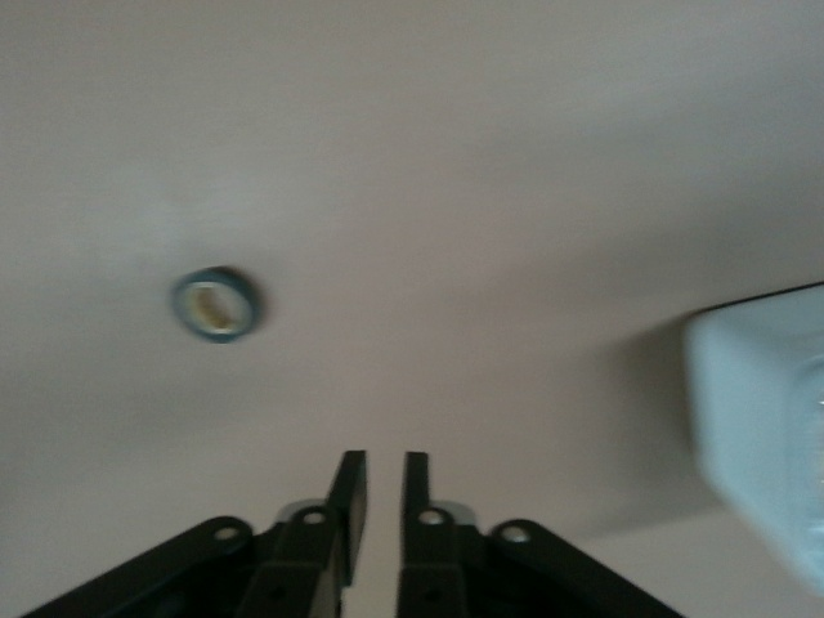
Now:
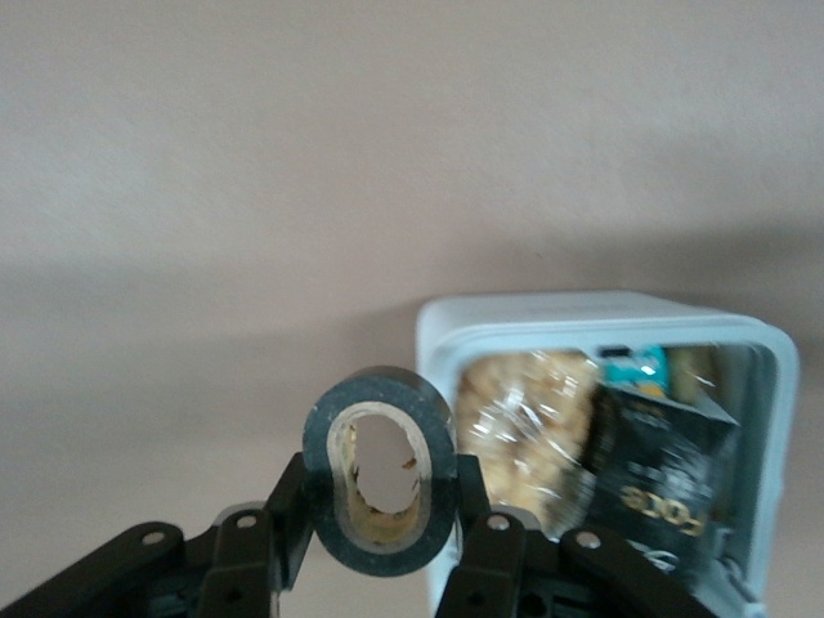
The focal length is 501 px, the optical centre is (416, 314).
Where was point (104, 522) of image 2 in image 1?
hidden
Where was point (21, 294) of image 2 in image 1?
[366, 375]
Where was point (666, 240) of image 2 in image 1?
out of view
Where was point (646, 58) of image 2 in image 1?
out of view
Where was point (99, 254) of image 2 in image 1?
[422, 333]
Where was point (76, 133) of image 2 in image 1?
[394, 244]
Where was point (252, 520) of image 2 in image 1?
on the gripper
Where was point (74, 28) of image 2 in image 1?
[384, 164]
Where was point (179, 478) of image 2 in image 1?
[501, 492]
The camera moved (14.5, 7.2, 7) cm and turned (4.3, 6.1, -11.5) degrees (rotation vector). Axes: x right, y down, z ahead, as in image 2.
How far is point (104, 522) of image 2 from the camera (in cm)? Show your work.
Match in image 1: hidden, so can't triangulate
Estimated depth ~ 31.7 cm
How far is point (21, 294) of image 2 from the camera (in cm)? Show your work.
Match in image 1: (366, 375)
Lens distortion: small
Corrected for the turn = (366, 375) rotated by (-4.3, -6.1, 11.5) degrees = (295, 398)
Disparity in x = 295 - 21 = 274 px
Pixels from centre = 295 - 416 = -121 px
Depth = (focal length * move right - pixels from centre * move ahead) / disparity = (501 * 14.5 - (-121) * 7) / 274 = (7264.5 - (-847)) / 274 = 8111.5 / 274 = 29.6 cm
